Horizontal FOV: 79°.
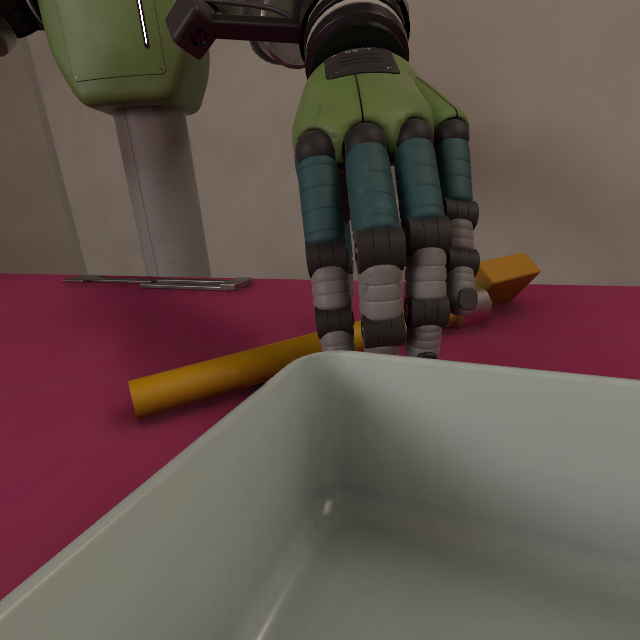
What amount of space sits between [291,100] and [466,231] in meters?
1.951

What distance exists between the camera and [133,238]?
2.520 metres

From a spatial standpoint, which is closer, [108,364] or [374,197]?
[374,197]

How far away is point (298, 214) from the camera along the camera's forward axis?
1.983 meters

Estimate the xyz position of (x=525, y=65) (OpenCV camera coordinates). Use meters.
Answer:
(0.752, -0.932, 1.425)

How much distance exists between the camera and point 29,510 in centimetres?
12.4

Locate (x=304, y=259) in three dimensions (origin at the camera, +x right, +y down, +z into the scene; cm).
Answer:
(-8.2, -31.8, 204.7)

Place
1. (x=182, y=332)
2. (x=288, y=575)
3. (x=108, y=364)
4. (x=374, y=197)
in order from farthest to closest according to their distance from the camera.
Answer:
(x=182, y=332)
(x=108, y=364)
(x=374, y=197)
(x=288, y=575)

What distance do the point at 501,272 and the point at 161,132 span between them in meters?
0.798

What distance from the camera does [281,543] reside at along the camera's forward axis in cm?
9.2

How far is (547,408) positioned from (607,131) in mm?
1769

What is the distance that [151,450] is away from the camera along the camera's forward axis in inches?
5.90

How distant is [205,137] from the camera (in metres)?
2.073

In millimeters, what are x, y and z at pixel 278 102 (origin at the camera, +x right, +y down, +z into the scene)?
(-197, -1034, 1851)

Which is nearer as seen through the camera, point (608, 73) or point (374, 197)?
point (374, 197)

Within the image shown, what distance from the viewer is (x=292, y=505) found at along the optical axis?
96 millimetres

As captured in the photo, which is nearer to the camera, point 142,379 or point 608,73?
point 142,379

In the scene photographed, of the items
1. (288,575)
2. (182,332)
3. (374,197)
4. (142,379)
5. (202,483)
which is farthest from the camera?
(182,332)

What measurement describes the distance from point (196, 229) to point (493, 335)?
31.70 inches

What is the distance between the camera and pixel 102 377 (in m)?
0.220

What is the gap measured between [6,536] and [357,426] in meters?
0.108

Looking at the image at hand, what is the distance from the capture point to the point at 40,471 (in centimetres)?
14.2

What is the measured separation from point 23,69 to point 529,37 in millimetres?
2788
